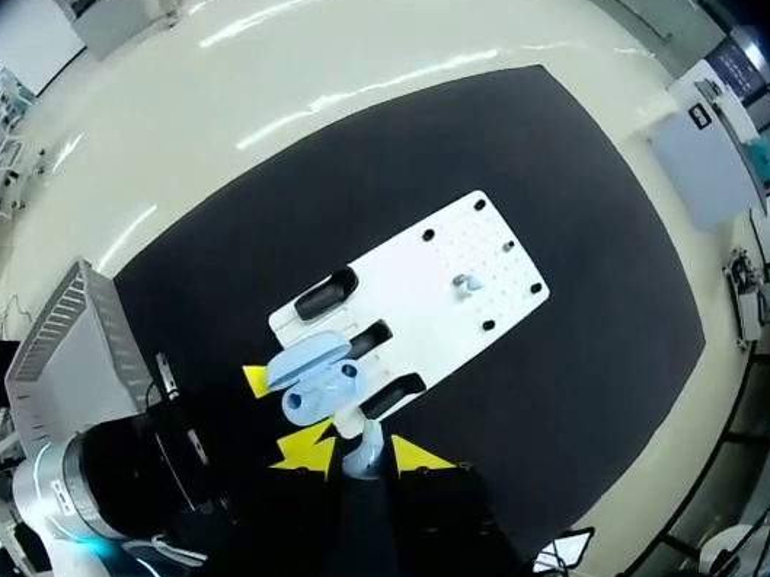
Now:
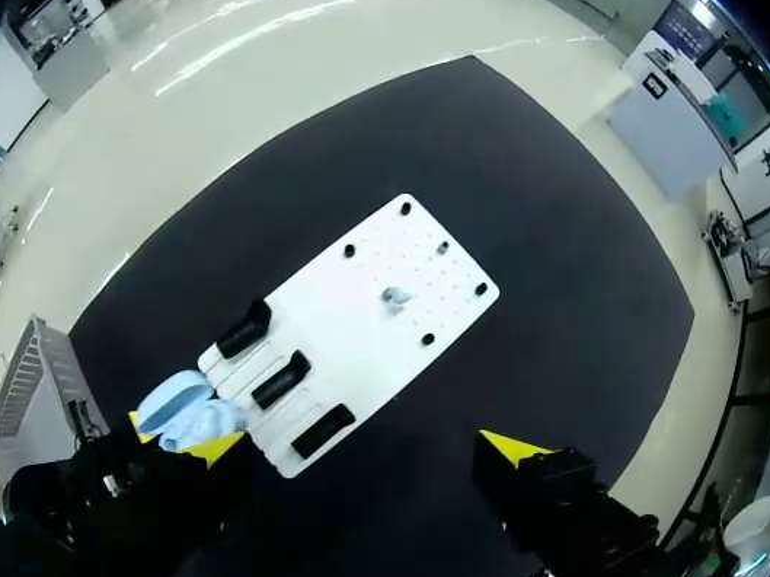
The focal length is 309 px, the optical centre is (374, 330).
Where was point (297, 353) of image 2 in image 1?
[380, 322]
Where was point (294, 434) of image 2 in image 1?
[362, 397]
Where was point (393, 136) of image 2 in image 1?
[468, 133]
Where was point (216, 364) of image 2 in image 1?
[287, 324]
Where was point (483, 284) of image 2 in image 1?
[538, 284]
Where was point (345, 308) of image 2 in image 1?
[419, 287]
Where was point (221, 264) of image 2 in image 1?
[299, 229]
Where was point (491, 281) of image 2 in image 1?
[544, 283]
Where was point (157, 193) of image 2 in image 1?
[227, 149]
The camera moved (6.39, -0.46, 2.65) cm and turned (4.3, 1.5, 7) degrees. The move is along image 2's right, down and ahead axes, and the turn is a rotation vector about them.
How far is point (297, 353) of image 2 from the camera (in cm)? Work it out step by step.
In image 1: (380, 322)
Lens distortion: small
With the camera's turn undone = (380, 322) rotated by (-4.3, -1.5, -7) degrees = (372, 345)
Disparity in x = 372 − 297 = 75 px
Pixels from centre = 372 − 374 = -2 px
Depth = (focal length × move right − pixels from centre × move ahead) ÷ disparity = (309 × 6.39 − (-2) × 2.65) ÷ 75 = (1974.51 − (-5.3)) ÷ 75 = 1979.81 ÷ 75 = 26.4 cm
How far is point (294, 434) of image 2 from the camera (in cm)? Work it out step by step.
In image 1: (362, 397)
Lens distortion: too large to triangulate
Estimated depth ≈ 27.9 cm
